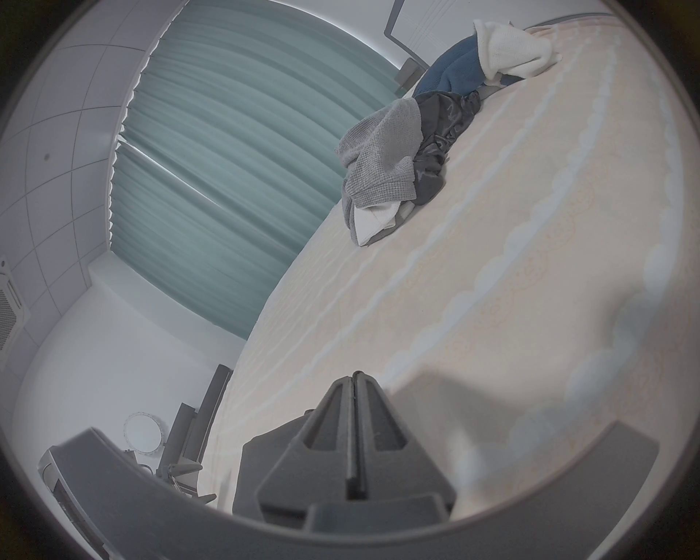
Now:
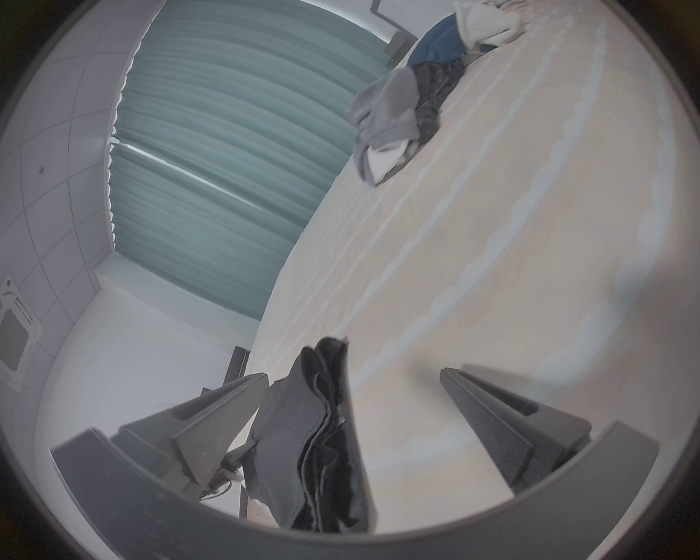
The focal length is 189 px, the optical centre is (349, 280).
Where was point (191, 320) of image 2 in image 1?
[177, 331]
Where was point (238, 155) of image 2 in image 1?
[239, 173]
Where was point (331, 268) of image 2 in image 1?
[301, 337]
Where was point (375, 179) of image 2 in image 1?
[359, 241]
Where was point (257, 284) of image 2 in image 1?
[248, 304]
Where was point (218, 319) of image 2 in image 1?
[205, 334]
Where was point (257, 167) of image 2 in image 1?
[257, 188]
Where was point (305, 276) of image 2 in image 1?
[282, 326]
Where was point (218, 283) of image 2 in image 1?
[208, 297]
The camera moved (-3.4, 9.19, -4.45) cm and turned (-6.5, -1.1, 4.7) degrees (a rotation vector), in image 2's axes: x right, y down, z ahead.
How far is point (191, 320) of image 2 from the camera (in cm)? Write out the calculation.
Same point in image 1: (177, 331)
Lens distortion: too large to triangulate
Depth ≈ 195.4 cm
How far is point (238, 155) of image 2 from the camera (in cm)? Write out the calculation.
Same point in image 1: (239, 173)
Lens distortion: too large to triangulate
Depth ≈ 123.4 cm
